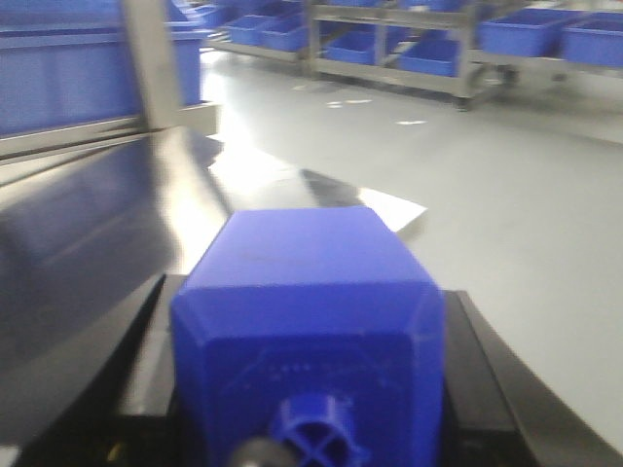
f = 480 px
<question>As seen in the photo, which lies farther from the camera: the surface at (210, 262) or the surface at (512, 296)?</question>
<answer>surface at (512, 296)</answer>
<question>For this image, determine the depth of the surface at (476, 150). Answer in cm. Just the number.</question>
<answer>259.5</answer>
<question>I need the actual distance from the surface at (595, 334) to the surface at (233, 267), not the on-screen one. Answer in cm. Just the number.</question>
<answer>159.4</answer>
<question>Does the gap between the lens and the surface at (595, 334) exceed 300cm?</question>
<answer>no</answer>
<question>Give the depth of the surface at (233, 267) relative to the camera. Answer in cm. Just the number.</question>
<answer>8.6</answer>
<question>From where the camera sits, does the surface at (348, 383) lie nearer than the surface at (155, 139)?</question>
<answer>yes</answer>
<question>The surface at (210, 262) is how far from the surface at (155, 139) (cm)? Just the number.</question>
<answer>85.0</answer>
